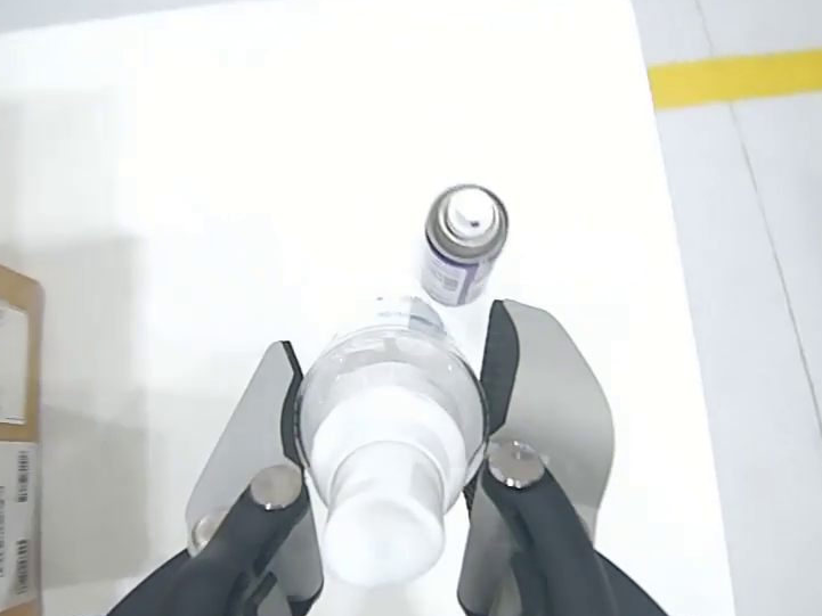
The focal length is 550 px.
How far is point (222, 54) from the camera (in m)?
0.416
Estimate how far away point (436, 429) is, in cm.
8.8
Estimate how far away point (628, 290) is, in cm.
37.4
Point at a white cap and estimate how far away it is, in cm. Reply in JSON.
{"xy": [385, 516], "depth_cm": 7.5}
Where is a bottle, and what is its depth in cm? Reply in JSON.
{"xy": [390, 408], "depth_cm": 8.9}
